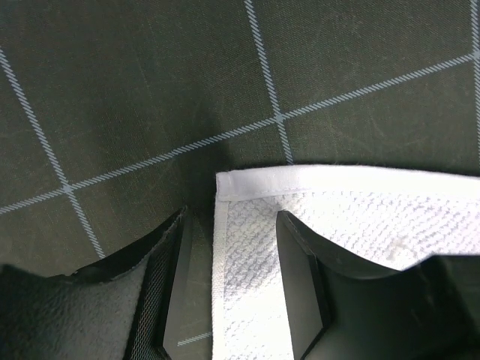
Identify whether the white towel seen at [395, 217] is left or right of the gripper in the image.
right
